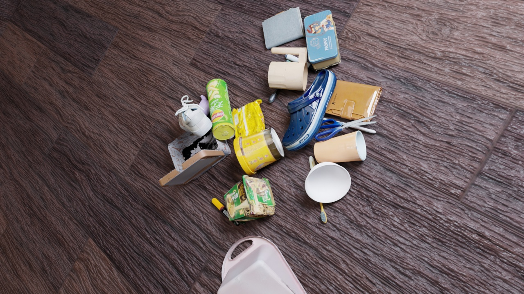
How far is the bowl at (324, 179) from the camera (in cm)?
98.7
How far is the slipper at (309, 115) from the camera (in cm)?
104.4
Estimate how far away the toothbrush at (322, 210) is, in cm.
102.2
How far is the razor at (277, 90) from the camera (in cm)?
116.4
